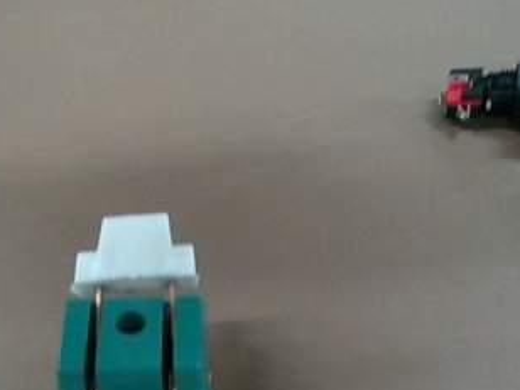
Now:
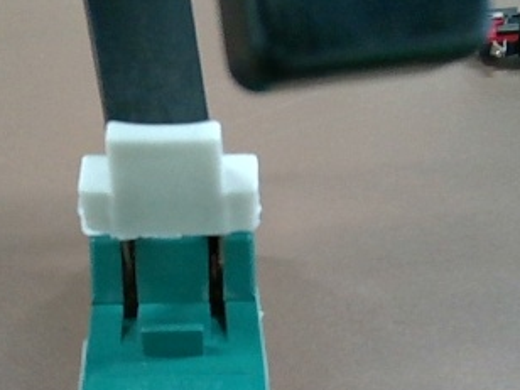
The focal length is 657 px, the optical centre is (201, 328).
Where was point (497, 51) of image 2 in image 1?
[461, 114]
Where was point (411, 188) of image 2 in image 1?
[369, 265]
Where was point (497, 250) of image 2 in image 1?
[444, 333]
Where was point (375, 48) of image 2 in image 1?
moved
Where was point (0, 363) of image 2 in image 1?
out of view
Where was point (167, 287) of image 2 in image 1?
out of view
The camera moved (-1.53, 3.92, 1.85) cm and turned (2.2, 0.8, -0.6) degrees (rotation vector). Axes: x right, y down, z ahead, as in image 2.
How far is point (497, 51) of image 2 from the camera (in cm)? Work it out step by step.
Same point in image 1: (461, 114)
Lens distortion: small
With the camera's turn undone = (461, 114) rotated by (-2.2, -0.8, 0.6) degrees = (450, 145)
Shift in y = 145 - 51 = 94 px
Pixels from centre = 145 - 328 = -183 px
Depth = (focal length · move down - pixels from centre · move ahead) / shift = (657 · 3.92 - (-183) · 1.85) / 94 = (2575.44 - (-338.55)) / 94 = 2913.99 / 94 = 31.0 cm
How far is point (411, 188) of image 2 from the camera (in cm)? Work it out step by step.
Same point in image 1: (369, 265)
Lens distortion: small
With the camera's turn undone = (369, 265) rotated by (-2.2, -0.8, 0.6) degrees = (359, 292)
Shift in y = 292 - 188 = 104 px
Pixels from centre = 292 - 328 = -36 px
Depth = (focal length · move down - pixels from centre · move ahead) / shift = (657 · 3.92 - (-36) · 1.85) / 104 = (2575.44 - (-66.6)) / 104 = 2642.04 / 104 = 25.4 cm
